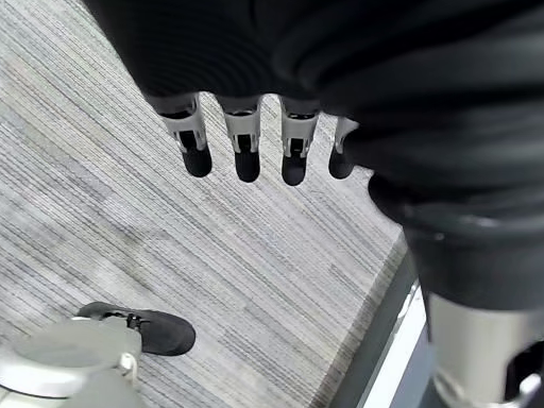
The surface at [502, 328] sits 6.0 cm from the camera.
The depth of the surface at [320, 249] is 72.9 cm.
In the depth comparison of the surface at [218, 375] and the surface at [134, 63], the closer one is the surface at [134, 63].
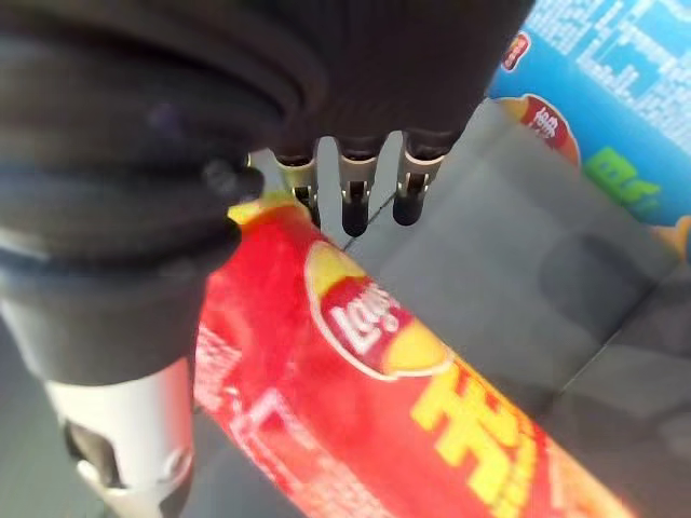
The surface at [36, 17] sits 3.6 cm from the camera.
The depth of the surface at [206, 237] is 6.0 cm.
In the depth comparison of the surface at [245, 351] and the surface at [104, 195], the closer one is the surface at [104, 195].
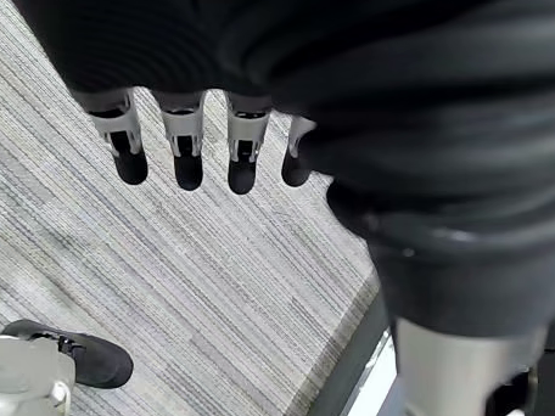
The surface at [67, 331] sits 53.0 cm from the camera.
The depth of the surface at [38, 298] is 51.9 cm.
In the depth comparison of the surface at [134, 232] and the surface at [314, 288], the closer one is the surface at [134, 232].
